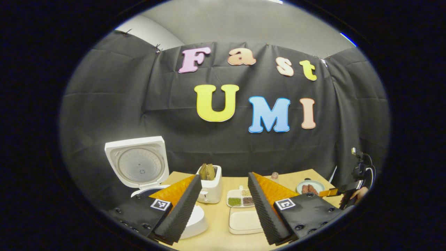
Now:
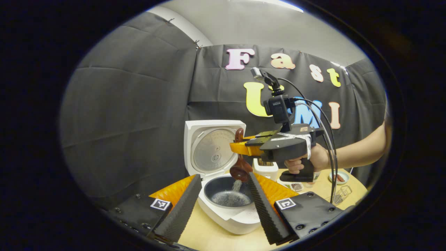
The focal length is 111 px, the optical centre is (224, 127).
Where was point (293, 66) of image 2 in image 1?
[253, 61]
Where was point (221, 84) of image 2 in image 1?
[172, 89]
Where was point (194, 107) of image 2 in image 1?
[150, 115]
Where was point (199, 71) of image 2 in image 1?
[155, 78]
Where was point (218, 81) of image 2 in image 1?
[170, 87]
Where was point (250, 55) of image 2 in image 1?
[205, 55]
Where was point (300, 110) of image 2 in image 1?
[259, 111]
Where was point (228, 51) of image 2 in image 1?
[184, 52]
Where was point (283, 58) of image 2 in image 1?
[243, 52]
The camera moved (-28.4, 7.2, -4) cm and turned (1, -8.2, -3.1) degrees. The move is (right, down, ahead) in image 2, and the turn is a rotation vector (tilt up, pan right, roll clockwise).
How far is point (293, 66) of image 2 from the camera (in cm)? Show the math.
In image 1: (253, 61)
Lens distortion: too large to triangulate
Estimated depth: about 81.2 cm
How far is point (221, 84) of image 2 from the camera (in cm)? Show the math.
In image 1: (172, 89)
Lens distortion: too large to triangulate
Estimated depth: about 96.7 cm
